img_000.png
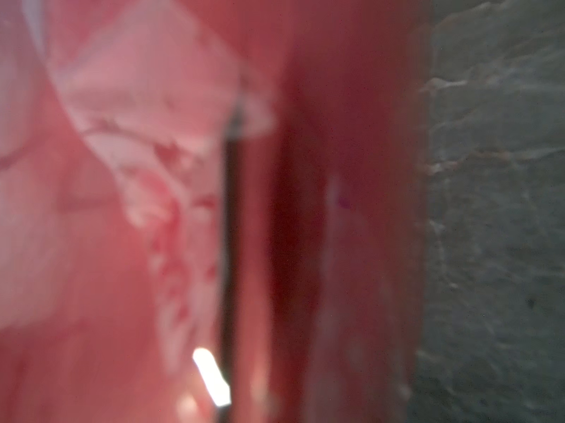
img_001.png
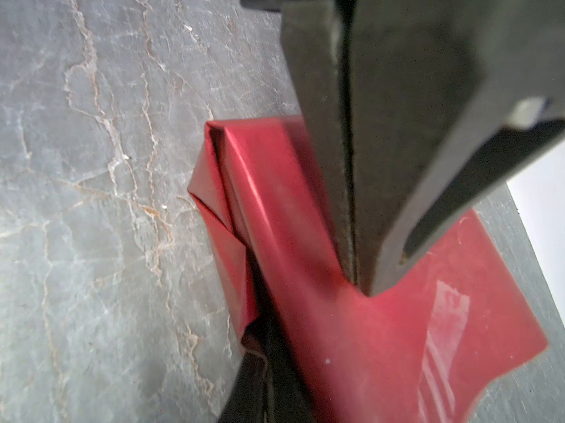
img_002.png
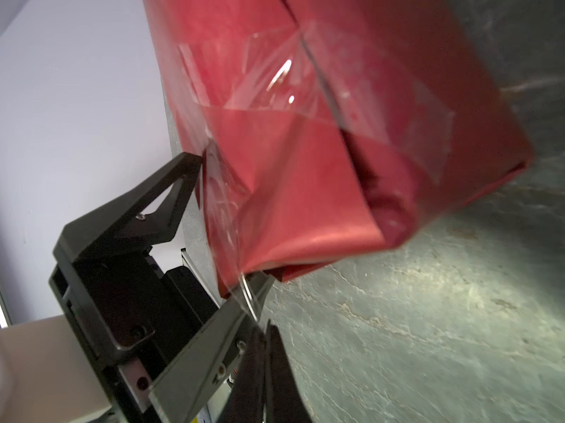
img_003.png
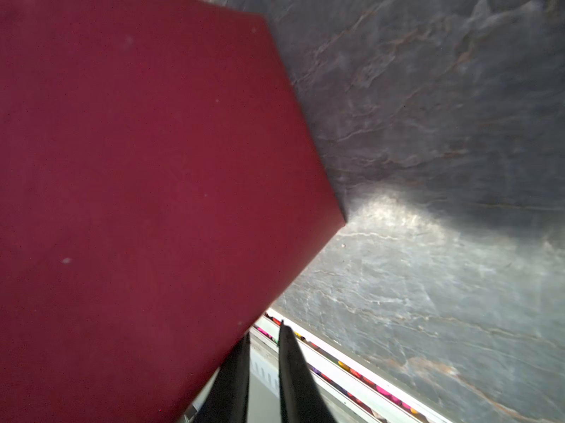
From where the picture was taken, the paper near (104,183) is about 5.6 cm away.
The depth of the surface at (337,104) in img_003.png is 13.4 cm.
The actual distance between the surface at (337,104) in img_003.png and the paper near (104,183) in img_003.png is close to 11.8 cm.
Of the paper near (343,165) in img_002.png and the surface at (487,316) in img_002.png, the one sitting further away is the surface at (487,316) in img_002.png.
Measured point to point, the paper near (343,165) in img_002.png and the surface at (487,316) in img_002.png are 10.6 cm apart.
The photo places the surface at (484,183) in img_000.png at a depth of 7.3 cm.
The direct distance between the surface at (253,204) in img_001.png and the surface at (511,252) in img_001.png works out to 44.2 cm.
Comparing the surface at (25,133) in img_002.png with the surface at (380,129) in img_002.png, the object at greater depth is the surface at (25,133) in img_002.png.
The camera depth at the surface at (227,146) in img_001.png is 8.5 cm.
